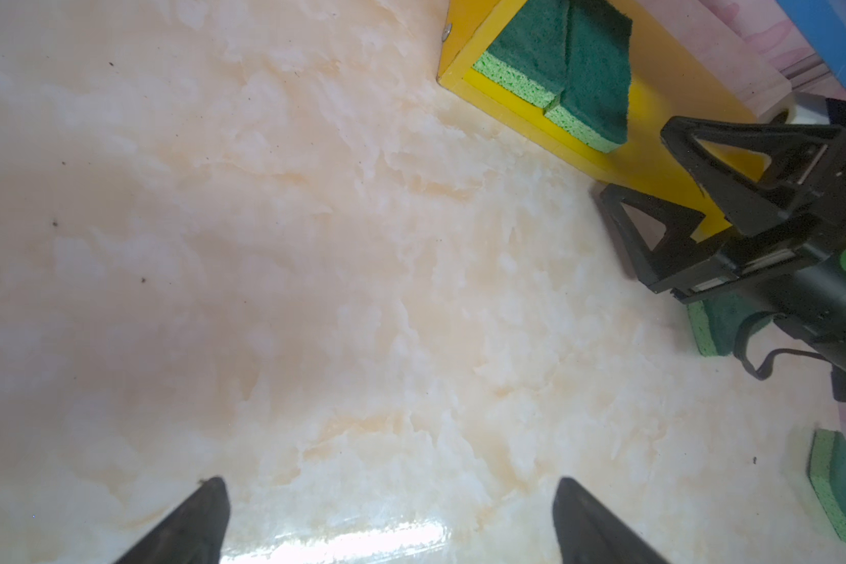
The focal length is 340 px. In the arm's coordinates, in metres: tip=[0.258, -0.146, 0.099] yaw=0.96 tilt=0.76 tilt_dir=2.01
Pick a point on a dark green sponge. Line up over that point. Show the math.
Dark green sponge: pixel (589, 109)
Where the gripper would land: (308, 438)
Gap right in the picture ≈ 0.196 m
Gap up in the picture ≈ 0.213 m
Picture right, in the arm's axes = (cos(yaw), sin(yaw)) = (cos(0.96), sin(0.96)) = (0.574, 0.819)
Picture up, in the arm's axes = (-sin(yaw), cos(yaw)) = (-0.819, 0.574)
Move = gap right × picture right + gap up × picture up = 0.196 × (0.574, 0.819) + 0.213 × (-0.819, 0.574) = (-0.062, 0.283) m
Goal = tip + move = (0.258, -0.146) + (-0.062, 0.283) = (0.196, 0.137) m
Length of the move = √((-0.062)² + 0.283²) = 0.290 m
Lined up already (within 0.02 m)? 0.290 ≥ 0.02, so no
